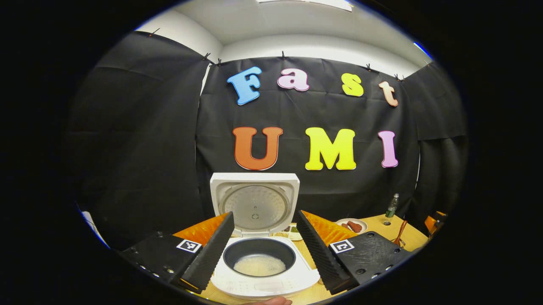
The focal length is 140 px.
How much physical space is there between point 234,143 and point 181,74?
0.683 metres

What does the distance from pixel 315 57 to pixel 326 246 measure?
125.1cm

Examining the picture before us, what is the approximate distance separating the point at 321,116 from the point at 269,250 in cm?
83.0

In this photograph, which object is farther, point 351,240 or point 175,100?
point 175,100

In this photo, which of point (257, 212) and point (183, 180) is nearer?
point (257, 212)

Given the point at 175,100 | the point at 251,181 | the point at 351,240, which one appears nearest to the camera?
the point at 351,240

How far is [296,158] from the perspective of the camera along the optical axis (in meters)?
0.786

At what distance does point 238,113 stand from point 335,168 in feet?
2.394

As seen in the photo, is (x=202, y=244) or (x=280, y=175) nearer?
(x=202, y=244)

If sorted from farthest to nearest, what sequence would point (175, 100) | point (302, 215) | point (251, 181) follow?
point (175, 100) > point (251, 181) > point (302, 215)

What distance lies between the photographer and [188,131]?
735mm

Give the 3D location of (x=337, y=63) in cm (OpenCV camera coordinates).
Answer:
(53.1, -82.2, 73.7)

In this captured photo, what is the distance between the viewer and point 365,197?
704 millimetres

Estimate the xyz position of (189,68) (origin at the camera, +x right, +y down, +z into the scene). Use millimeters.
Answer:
(-574, -694, 637)

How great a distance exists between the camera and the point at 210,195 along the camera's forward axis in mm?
825

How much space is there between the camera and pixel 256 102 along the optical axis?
0.818 metres

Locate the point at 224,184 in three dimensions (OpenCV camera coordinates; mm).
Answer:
(-110, 79, 304)

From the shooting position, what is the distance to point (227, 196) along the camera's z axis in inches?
12.48

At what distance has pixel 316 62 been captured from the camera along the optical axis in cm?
75.9

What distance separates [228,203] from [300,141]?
23.36 inches

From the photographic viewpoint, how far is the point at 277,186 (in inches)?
12.95

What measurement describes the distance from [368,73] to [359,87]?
254mm

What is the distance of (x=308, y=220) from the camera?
119 millimetres
